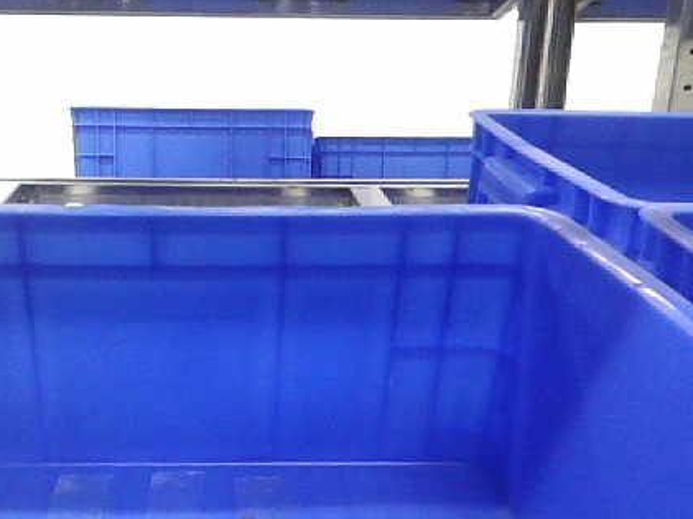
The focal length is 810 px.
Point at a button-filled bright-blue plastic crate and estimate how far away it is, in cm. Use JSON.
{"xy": [120, 142], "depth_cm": 141.1}
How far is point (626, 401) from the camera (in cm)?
33.6
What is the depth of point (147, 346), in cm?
45.4
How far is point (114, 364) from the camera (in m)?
0.459
